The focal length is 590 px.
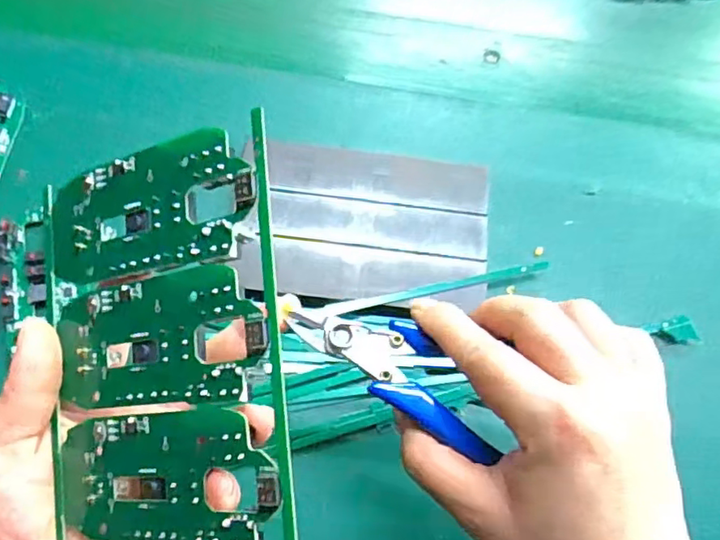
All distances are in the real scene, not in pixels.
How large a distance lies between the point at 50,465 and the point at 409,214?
23.5 cm

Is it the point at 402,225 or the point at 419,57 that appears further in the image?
the point at 419,57

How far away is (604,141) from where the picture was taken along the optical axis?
40.9 cm

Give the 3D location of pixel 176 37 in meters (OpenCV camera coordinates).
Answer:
(-0.126, -0.157, 0.411)

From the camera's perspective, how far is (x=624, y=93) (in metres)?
0.439

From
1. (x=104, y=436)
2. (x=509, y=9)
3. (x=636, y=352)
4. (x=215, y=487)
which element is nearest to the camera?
(x=215, y=487)

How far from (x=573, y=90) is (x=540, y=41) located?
53mm

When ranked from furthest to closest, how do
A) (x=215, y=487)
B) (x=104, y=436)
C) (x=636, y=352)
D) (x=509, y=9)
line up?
(x=509, y=9), (x=636, y=352), (x=104, y=436), (x=215, y=487)

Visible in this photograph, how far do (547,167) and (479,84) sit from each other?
0.245 feet

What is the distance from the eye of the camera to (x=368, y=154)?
0.375m

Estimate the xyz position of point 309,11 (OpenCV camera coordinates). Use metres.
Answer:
(-0.037, -0.181, 0.439)

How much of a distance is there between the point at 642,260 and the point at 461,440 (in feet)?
0.708

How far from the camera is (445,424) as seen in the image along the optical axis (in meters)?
0.232

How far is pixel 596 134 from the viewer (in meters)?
0.411

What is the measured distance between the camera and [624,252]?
0.384 m

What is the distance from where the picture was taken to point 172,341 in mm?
199

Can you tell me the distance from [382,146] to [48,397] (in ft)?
0.804

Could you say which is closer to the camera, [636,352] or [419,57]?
[636,352]

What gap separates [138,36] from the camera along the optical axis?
0.409m

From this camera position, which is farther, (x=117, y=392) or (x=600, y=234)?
(x=600, y=234)

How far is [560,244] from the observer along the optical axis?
14.85 inches

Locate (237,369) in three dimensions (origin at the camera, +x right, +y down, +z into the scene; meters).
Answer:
(-0.040, 0.032, 0.186)

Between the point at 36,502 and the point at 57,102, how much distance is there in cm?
26.2
